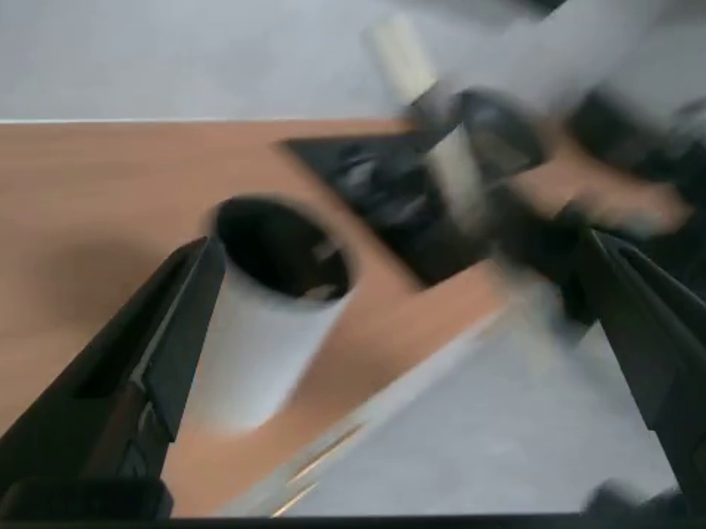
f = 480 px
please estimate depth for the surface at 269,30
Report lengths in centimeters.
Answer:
Around 82.6cm.
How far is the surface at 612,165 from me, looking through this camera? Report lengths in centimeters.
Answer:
Around 176.4cm.
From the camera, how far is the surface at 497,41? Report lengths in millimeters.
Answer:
Around 1313mm.
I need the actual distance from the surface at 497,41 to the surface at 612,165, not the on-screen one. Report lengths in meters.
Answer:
Around 0.772m.
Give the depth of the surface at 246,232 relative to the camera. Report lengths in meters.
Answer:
Around 0.438m.
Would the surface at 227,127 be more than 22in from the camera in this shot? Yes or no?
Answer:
Yes.
